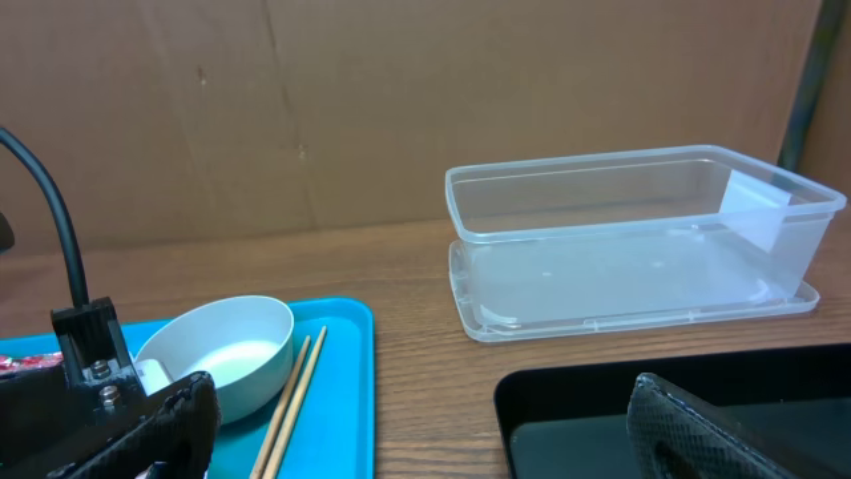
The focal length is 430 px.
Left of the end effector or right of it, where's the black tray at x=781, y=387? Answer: right
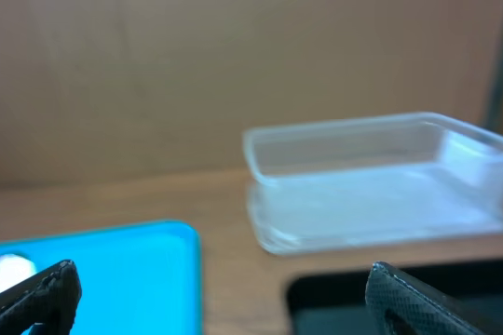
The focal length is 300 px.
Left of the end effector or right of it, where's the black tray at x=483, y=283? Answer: right
